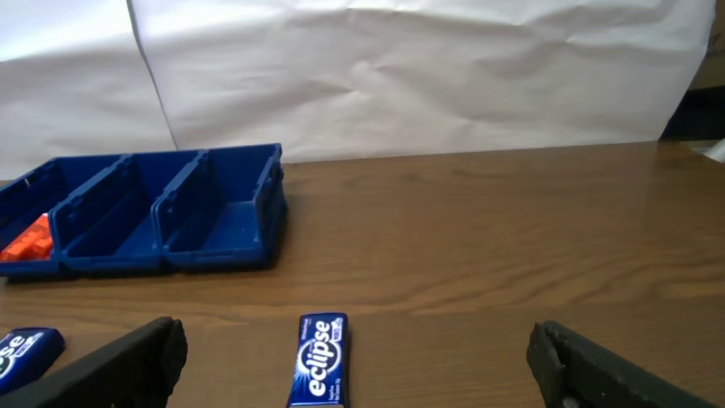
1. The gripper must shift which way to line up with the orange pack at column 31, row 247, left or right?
From what I can see, left.
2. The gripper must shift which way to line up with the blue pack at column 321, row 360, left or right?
From what I can see, left.
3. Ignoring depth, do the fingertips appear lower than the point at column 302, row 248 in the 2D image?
Yes.
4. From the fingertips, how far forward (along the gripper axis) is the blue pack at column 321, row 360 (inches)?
Estimated 4.0 inches.
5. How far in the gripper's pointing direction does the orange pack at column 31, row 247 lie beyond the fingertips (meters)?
0.235 meters forward.
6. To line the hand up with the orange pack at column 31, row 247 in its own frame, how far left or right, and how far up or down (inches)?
You'd move 13.6 inches left and 5.6 inches down.
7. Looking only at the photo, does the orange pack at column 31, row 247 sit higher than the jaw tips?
Yes.
